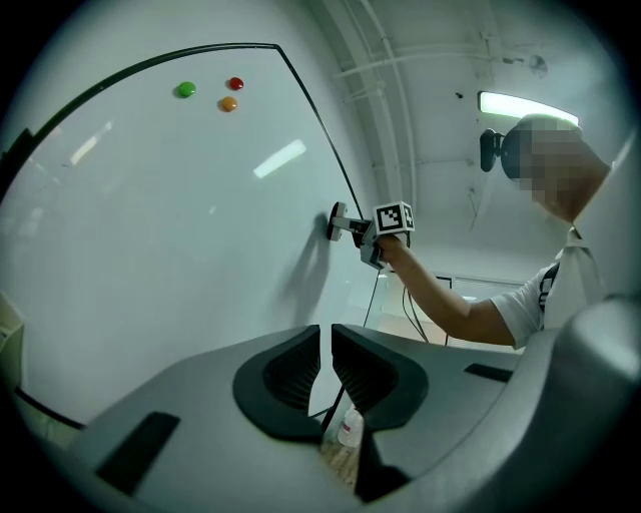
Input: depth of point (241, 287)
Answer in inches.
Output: 9.8 inches
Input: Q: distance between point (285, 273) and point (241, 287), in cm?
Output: 10.7 centimetres
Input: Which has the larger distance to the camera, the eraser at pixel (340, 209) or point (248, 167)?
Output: the eraser at pixel (340, 209)
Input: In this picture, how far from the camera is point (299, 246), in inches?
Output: 14.5 inches
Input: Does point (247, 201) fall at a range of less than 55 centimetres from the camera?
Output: yes
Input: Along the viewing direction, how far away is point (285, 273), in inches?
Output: 13.2 inches
